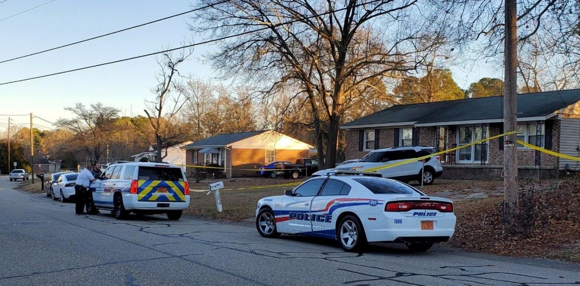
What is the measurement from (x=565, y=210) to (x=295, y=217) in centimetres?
621

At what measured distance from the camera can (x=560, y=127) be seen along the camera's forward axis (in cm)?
2350

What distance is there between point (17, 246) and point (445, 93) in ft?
145

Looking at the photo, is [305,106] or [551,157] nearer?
[551,157]

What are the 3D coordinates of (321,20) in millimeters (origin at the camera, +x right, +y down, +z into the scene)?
(1646, -6284, 27031)

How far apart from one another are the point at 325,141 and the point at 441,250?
3446 centimetres

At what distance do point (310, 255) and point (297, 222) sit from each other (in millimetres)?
1964

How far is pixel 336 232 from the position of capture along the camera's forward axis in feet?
33.8

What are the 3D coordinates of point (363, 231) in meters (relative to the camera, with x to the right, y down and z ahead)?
(1.35, 1.63, 9.66)

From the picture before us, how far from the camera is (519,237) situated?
35.3ft

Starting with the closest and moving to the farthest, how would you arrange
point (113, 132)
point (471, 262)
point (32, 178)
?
point (471, 262), point (32, 178), point (113, 132)

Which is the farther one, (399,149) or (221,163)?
(221,163)

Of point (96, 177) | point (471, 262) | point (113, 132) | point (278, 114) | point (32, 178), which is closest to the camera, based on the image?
point (471, 262)

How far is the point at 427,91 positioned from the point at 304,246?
34509 mm

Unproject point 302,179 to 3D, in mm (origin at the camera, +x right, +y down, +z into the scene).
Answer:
(850, 2425, 34750)

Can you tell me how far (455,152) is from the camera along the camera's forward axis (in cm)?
2805

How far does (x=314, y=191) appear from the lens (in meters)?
11.3

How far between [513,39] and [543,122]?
1435 cm

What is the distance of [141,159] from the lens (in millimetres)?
23812

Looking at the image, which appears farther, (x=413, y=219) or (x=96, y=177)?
(x=96, y=177)

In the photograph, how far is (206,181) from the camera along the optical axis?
4097 cm

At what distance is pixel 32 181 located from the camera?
173ft

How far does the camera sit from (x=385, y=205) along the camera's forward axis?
941 cm
